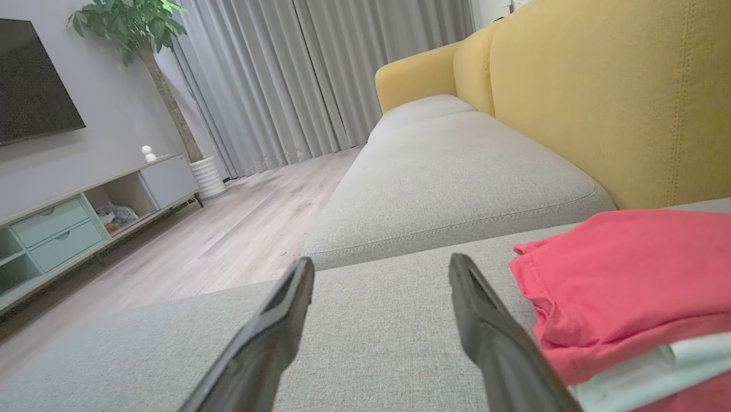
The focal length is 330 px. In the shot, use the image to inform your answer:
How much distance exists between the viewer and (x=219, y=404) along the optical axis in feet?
0.194

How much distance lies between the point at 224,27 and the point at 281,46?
572mm

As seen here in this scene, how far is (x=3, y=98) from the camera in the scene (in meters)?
1.906

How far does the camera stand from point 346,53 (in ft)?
11.214

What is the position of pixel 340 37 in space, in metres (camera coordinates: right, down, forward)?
(-0.240, -1.597, 3.374)

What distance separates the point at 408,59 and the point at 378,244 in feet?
7.944

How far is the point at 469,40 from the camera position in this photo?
1.919m

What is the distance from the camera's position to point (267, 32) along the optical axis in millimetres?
3426

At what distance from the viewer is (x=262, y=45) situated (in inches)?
136.79

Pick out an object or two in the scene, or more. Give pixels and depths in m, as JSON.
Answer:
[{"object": "TV cabinet", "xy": [45, 234], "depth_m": 1.742}, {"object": "potted plant", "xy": [139, 23], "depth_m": 2.717}, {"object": "yellow sofa backrest", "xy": [654, 84], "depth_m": 0.430}]

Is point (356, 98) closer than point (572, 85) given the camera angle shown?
No

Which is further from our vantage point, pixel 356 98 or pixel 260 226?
pixel 356 98

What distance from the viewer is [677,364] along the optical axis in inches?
5.26

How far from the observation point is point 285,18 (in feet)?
11.052

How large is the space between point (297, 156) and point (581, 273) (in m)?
3.775

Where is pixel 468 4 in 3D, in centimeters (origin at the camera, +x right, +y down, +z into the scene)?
(93.4, -182.2, 317.4)

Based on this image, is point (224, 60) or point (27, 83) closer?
point (27, 83)

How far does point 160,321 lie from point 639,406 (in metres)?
0.496
